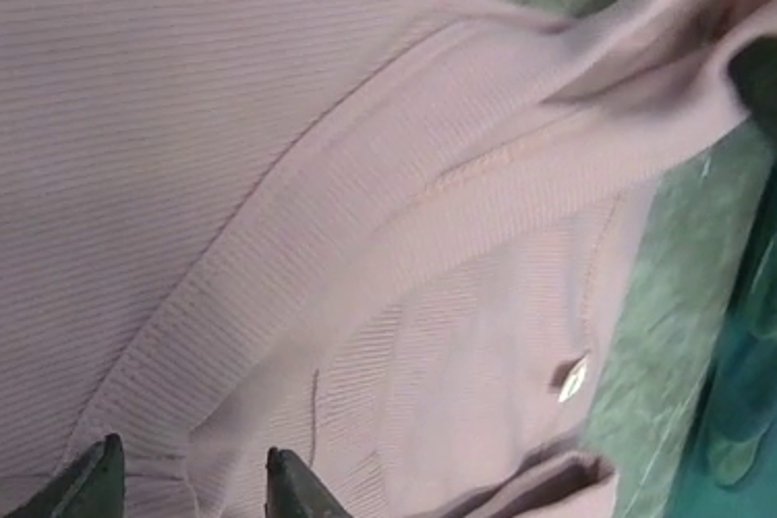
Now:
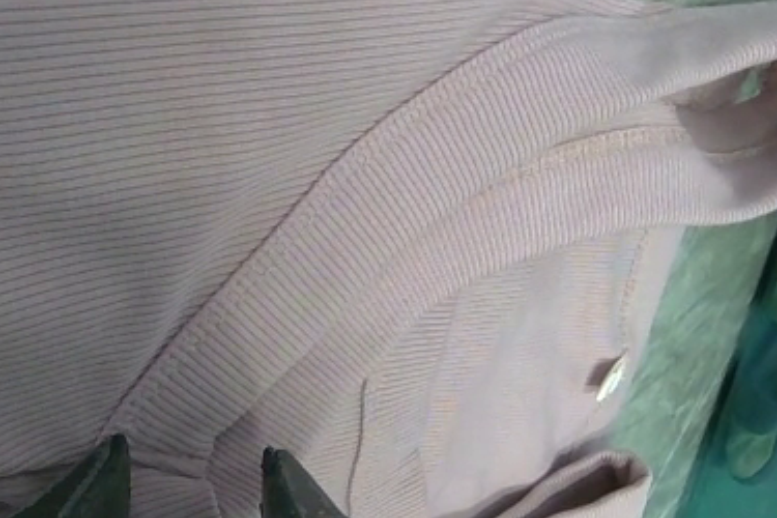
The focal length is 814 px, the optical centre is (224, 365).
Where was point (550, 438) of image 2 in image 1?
[516, 439]
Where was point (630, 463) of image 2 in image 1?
[598, 462]
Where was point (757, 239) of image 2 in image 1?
[725, 252]
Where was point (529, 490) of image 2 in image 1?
[497, 490]
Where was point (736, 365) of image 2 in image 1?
[714, 375]
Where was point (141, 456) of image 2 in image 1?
hidden
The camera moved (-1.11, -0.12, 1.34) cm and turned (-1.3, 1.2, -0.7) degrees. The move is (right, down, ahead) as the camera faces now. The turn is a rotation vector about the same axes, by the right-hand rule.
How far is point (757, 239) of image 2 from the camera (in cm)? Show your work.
Same point in image 1: (725, 252)
Lens distortion: small
Corrected for the turn = (725, 252) rotated by (1.3, -1.2, 0.7) degrees = (705, 241)
Shift in x = 705 - 757 = -52 px
Pixels from centre = 705 - 224 = 481 px
Depth = (focal length * move right - pixels from centre * move ahead) / shift = (814 * (-1.11) - 481 * 1.34) / (-52) = (-903.54 - 644.54) / (-52) = -1548.08 / (-52) = 29.8 cm
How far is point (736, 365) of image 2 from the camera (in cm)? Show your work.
Same point in image 1: (714, 375)
Lens distortion: small
Corrected for the turn = (714, 375) rotated by (1.3, -1.2, 0.7) degrees = (691, 362)
Shift in x = 691 - 736 = -45 px
Pixels from centre = 691 - 224 = 467 px
Depth = (focal length * move right - pixels from centre * move ahead) / shift = (814 * (-1.11) - 467 * 1.34) / (-45) = (-903.54 - 625.78) / (-45) = -1529.32 / (-45) = 34.0 cm
